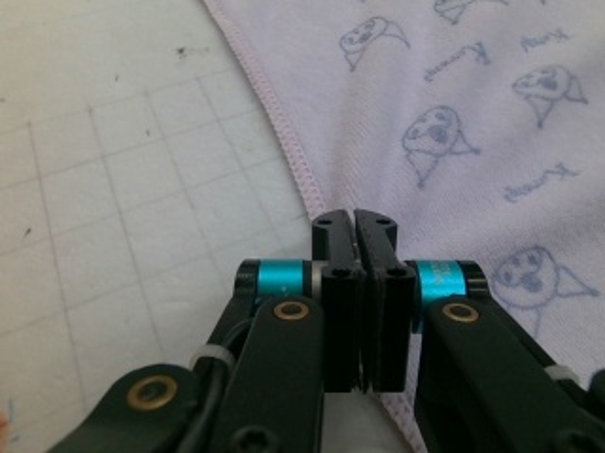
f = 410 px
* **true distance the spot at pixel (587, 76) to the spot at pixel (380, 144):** 0.101 meters
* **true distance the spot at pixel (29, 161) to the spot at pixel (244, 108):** 0.072 meters
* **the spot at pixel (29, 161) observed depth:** 0.132 meters
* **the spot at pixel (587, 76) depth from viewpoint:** 0.168 meters
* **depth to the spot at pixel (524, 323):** 0.095 meters
